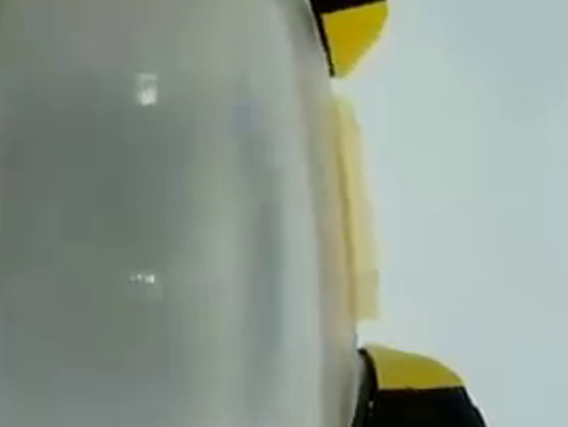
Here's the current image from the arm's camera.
- Quick one: depth of pixel (465, 409)?
(A) 17.8 cm (B) 8.2 cm (C) 82.7 cm (D) 38.3 cm
- (B) 8.2 cm
- Does the camera see pixel (389, 187) from a shorter distance than pixel (417, 370)?
(A) Yes (B) No
- (B) No
- Looking at this photo, what's the depth of pixel (478, 343)?
(A) 12.3 cm (B) 21.2 cm
- (B) 21.2 cm
- Where along the depth axis is pixel (389, 214), counting from the camera?
(A) 21.0 cm (B) 41.2 cm (C) 10.7 cm
- (A) 21.0 cm
- Distance from pixel (389, 187) to pixel (389, 214)?
- 1.3 cm
- What depth would a depth sensor at the camera report for pixel (484, 227)?
(A) 22.9 cm (B) 39.0 cm (C) 113.0 cm (D) 66.3 cm
- (A) 22.9 cm
- Give me the direct distance from pixel (417, 370) to pixel (484, 227).
(A) 15.4 cm (B) 24.8 cm (C) 9.6 cm (D) 6.0 cm
- (A) 15.4 cm
- I need to know if pixel (423, 210) is closer than 9 cm to the camera.
(A) Yes (B) No
- (B) No
